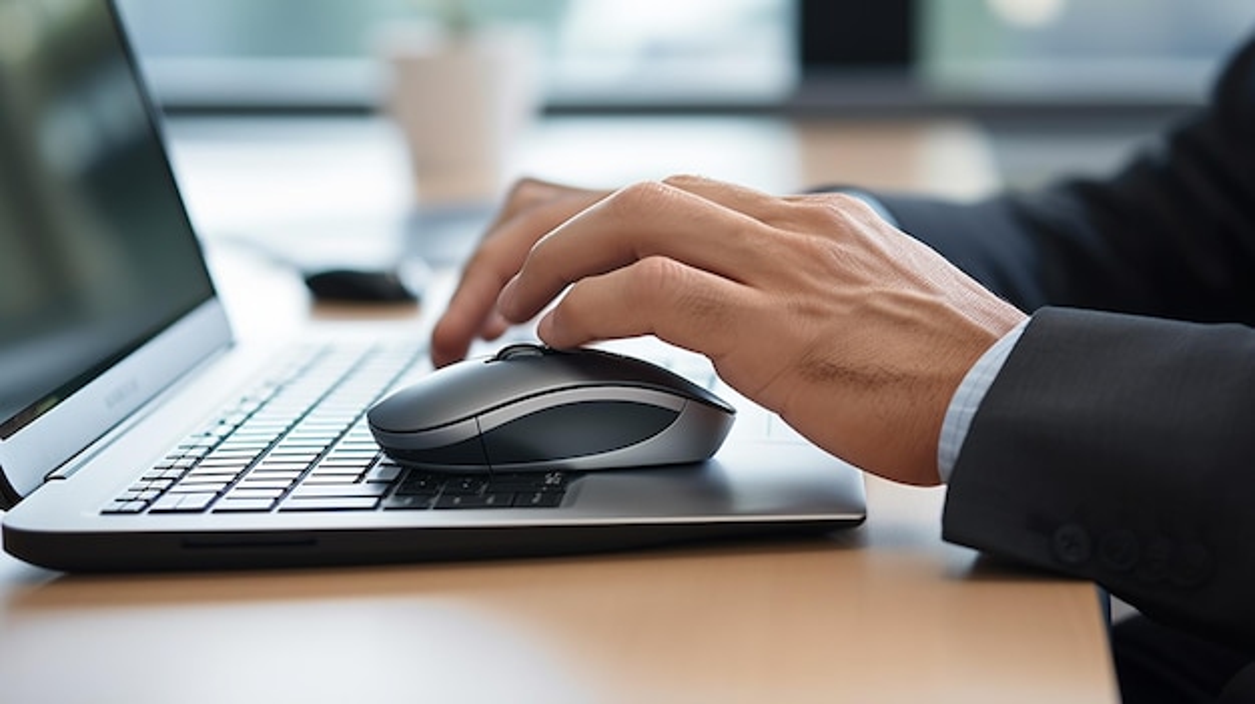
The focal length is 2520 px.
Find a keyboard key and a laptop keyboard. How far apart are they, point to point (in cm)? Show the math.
Keyboard key: at (331, 504), depth ≈ 66.9 cm
Laptop keyboard: at (319, 450), depth ≈ 71.7 cm
Offset in the image plane ≈ 1.5 cm
Depth offset = 71.7 - 66.9 = 4.8 cm
Total distance = sqrt(offset in the image plane^2 + depth offset^2) = sqrt(1.5^2 + 4.8^2) = 5.0 cm
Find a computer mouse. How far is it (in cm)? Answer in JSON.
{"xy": [552, 416], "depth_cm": 68.7}
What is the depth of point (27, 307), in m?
0.72
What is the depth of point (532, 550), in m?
0.66
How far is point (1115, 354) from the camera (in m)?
0.67
